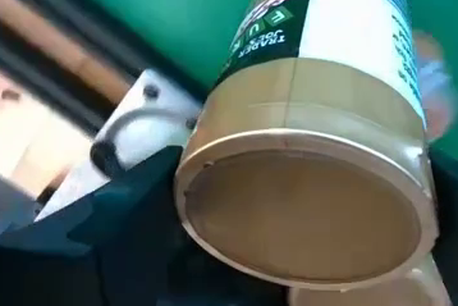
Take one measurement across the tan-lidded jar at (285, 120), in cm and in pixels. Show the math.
Actual size: about 4.9 cm
Edges: (195, 131), (420, 104)
Size in the image = sqrt((420 - 195)^2 + (131 - 104)^2) = 227 px
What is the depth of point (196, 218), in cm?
9.5
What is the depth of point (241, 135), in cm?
7.6
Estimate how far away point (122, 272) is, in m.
0.071
